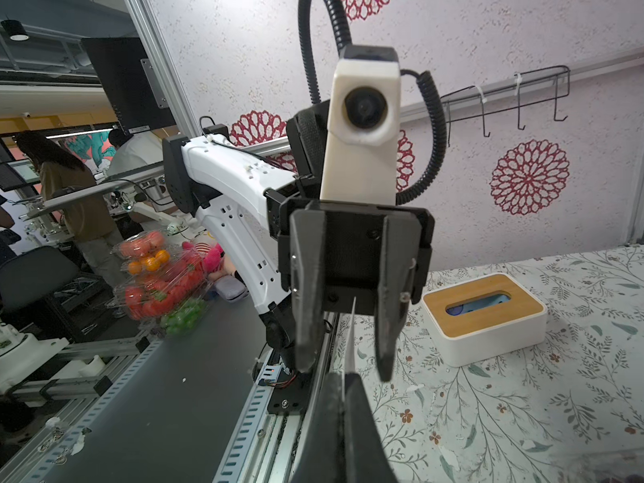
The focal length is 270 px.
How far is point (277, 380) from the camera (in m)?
0.506
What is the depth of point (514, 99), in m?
0.564
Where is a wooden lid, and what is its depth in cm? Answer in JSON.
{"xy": [522, 306], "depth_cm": 45.7}
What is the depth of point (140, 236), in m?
0.712
